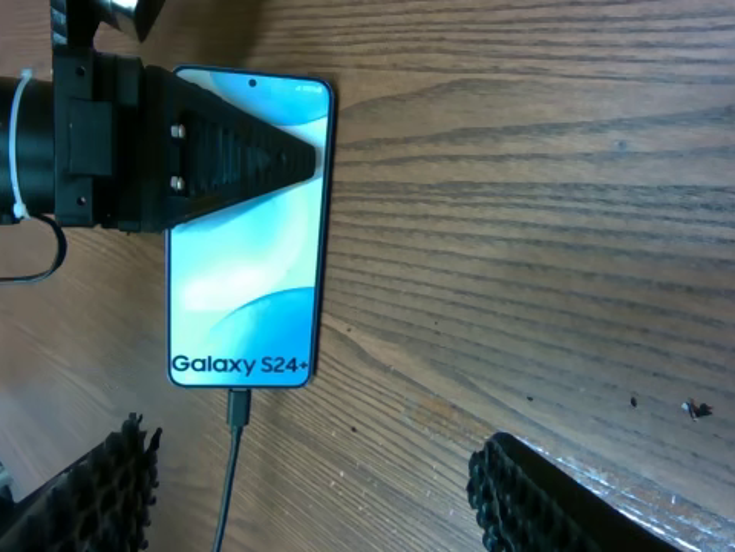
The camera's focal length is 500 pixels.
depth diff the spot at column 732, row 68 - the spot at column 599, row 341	-32 mm
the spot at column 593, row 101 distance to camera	175 mm
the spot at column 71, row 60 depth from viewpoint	161 mm
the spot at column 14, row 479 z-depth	621 mm
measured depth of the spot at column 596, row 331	186 mm
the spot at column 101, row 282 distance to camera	405 mm
